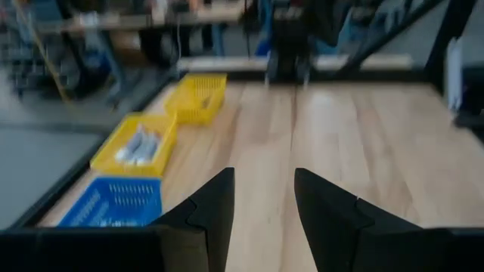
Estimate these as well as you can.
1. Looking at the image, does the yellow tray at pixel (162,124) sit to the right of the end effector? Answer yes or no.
no
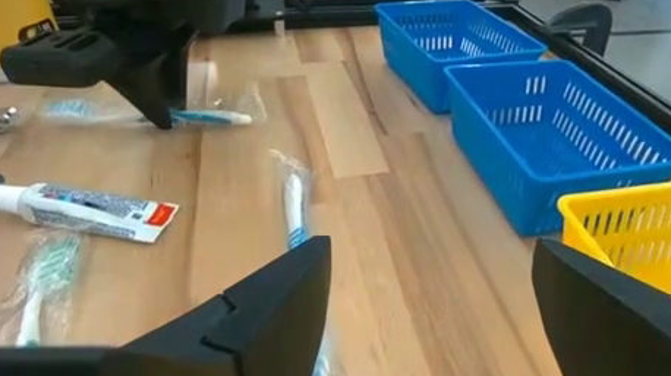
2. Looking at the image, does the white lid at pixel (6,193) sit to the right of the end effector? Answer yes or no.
no
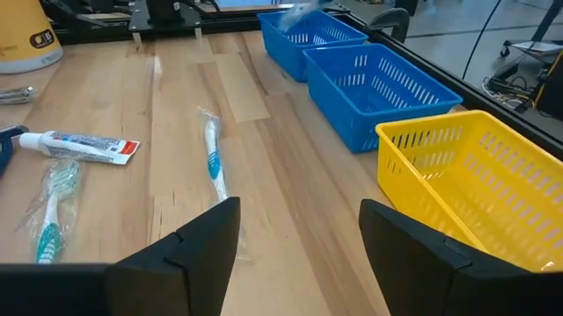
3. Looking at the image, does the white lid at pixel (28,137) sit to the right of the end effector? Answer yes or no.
no
